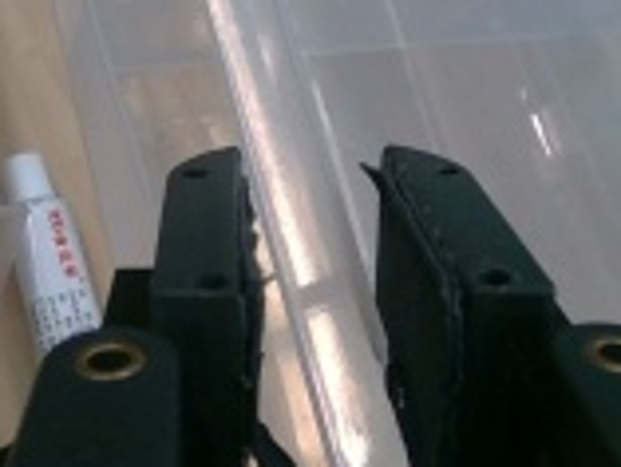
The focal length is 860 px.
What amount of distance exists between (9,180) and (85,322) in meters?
0.05

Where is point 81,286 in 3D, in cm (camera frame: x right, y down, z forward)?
(-6.8, 1.6, 25.1)

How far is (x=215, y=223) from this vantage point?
8.9 centimetres

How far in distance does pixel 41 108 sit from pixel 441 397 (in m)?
0.24

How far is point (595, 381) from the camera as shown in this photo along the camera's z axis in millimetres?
68

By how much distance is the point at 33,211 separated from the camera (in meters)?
0.25

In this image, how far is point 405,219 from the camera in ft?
0.30

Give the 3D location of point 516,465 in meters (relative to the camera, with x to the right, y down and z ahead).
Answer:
(0.018, 0.020, 0.080)

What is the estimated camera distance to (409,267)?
0.295 ft

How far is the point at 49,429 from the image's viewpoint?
0.06m

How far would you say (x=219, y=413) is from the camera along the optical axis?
0.08 meters

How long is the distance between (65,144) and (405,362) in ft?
0.73

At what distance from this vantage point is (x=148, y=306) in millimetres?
84

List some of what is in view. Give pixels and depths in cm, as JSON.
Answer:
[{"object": "small white tube", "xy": [53, 271], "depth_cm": 24.9}]

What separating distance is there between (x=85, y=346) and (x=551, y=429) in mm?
38
